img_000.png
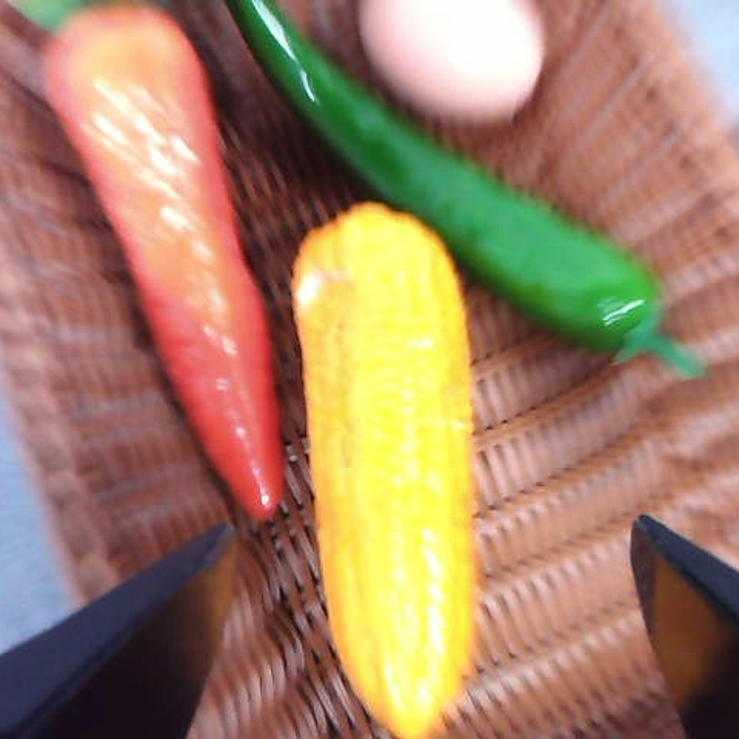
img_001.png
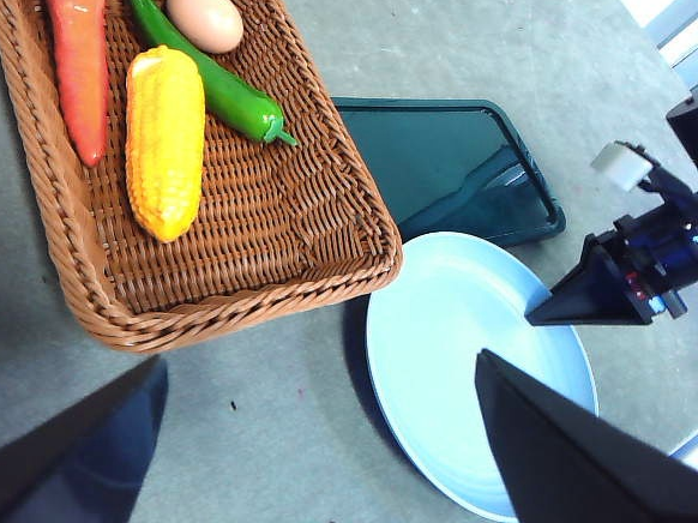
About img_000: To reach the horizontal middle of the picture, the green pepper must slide left.
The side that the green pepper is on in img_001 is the left.
